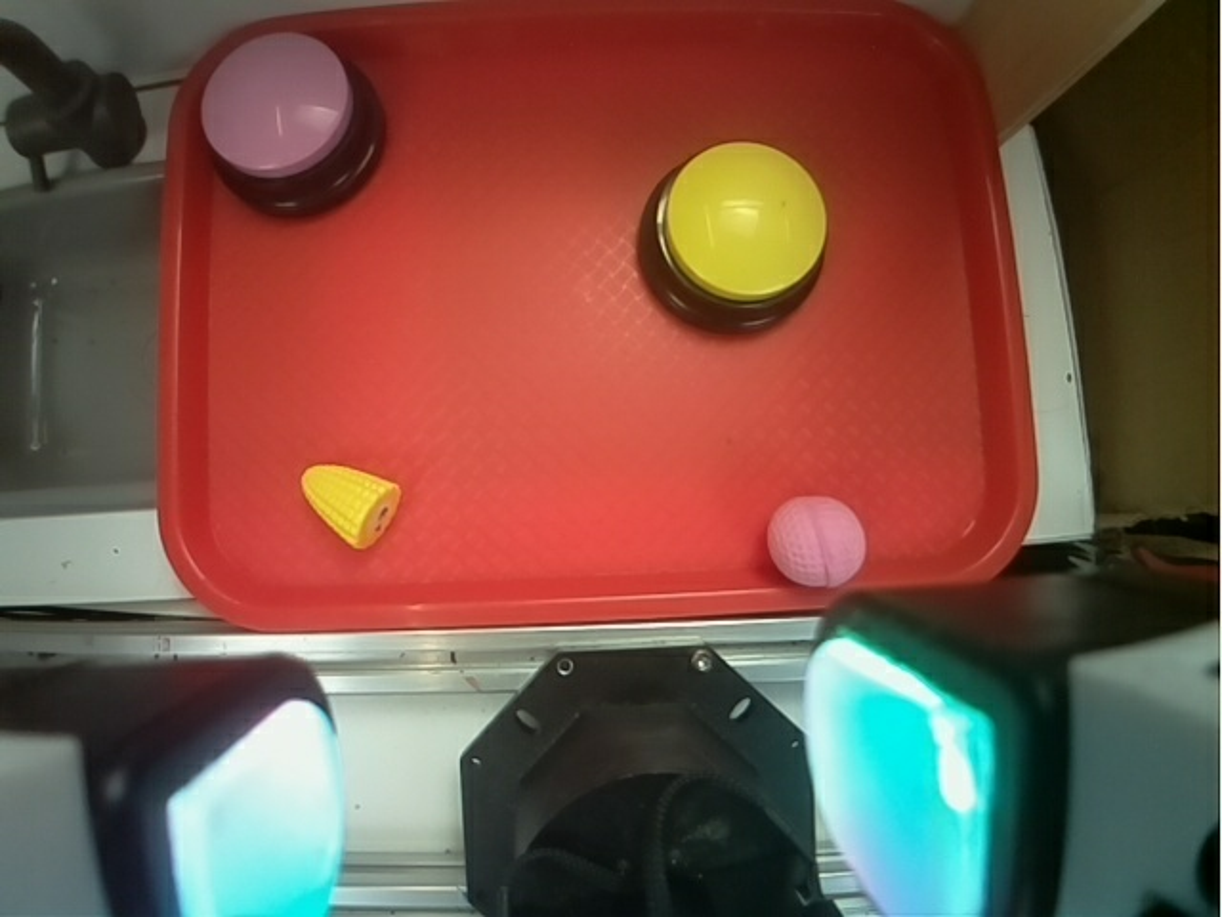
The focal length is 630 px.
- The corn: how wide?
Options: 2.7 centimeters | 1.3 centimeters
- 2.7 centimeters
- how big is the corn lengthwise
Options: 2.2 centimeters | 1.1 centimeters | 8.3 centimeters | 4.3 centimeters
- 4.3 centimeters
